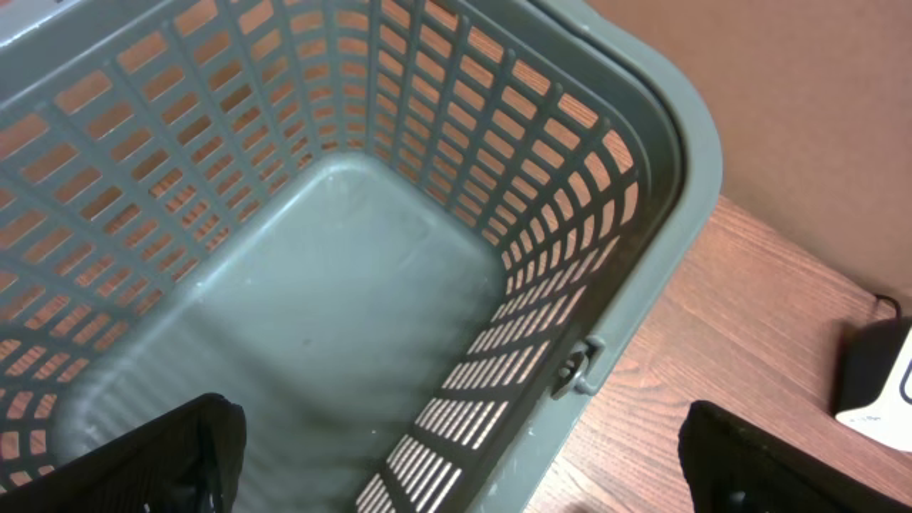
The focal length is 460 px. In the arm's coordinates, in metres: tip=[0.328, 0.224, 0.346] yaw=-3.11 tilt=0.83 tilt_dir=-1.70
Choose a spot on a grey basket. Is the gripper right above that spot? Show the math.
Grey basket: pixel (356, 201)
Where the gripper would land: (388, 429)
Error right in the picture ~ -0.045 m
Error up in the picture ~ 0.214 m
Picture right, in the arm's axes = (cos(yaw), sin(yaw)) = (cos(-3.11), sin(-3.11)) = (-1.000, -0.032)
Picture up, in the arm's axes = (-sin(yaw), cos(yaw)) = (0.032, -1.000)
Move = error right * picture right + error up * picture up = -0.045 * (-1.000, -0.032) + 0.214 * (0.032, -1.000) = (0.052, -0.213) m
Target = tip + move = (0.328, 0.224) + (0.052, -0.213) = (0.380, 0.011) m
Length of the move = sqrt(0.052**2 + (-0.213)**2) = 0.219 m
Lined up (within 0.02 m)? 0.219 >= 0.02, so no
